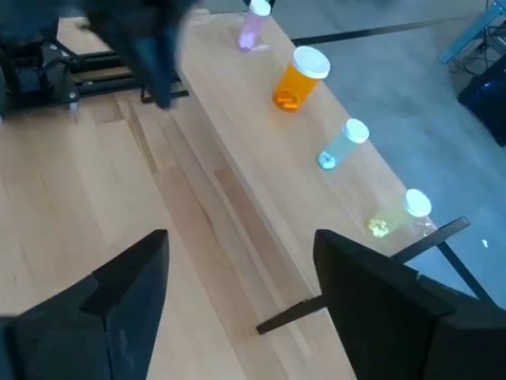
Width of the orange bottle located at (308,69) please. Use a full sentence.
The breadth of the orange bottle located at (308,69) is about 3.8 cm.
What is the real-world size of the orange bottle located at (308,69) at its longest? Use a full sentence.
At its longest, the orange bottle located at (308,69) measures roughly 7.5 cm.
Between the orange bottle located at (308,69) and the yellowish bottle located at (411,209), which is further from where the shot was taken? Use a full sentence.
Of the yellowish bottle located at (411,209) and the orange bottle located at (308,69), the one sitting further away is the orange bottle.
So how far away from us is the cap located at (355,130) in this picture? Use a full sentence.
The distance from the camera to the cap located at (355,130) is 35.2 cm.
